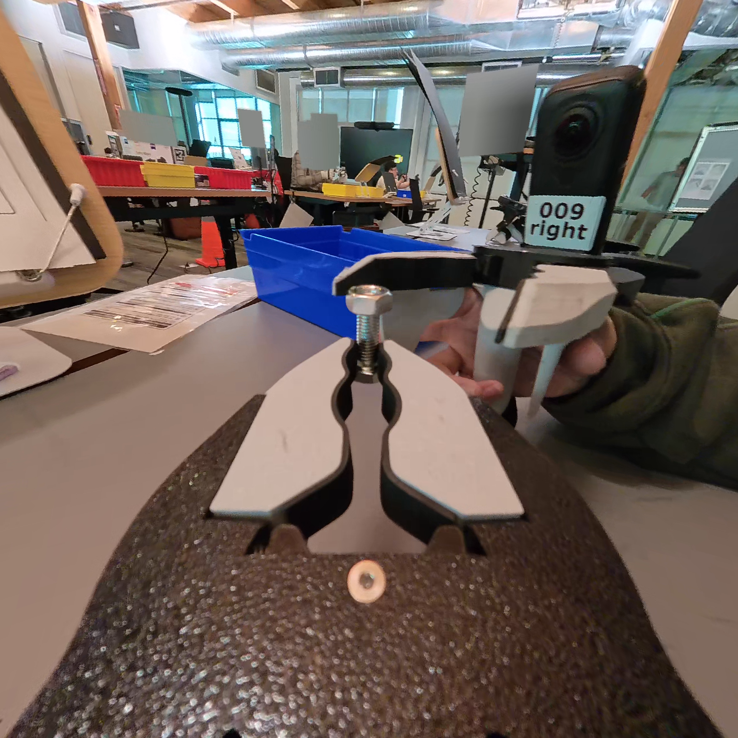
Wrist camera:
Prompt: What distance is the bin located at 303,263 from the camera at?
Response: 0.387 metres

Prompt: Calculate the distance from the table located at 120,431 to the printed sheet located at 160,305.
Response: 0.274 metres

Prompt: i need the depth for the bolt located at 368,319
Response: 0.118 metres

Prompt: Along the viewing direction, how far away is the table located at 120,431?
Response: 0.236 metres

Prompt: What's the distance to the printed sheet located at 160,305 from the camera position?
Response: 0.445 metres

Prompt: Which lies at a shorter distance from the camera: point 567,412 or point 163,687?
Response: point 163,687

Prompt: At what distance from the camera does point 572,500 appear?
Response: 0.065 metres

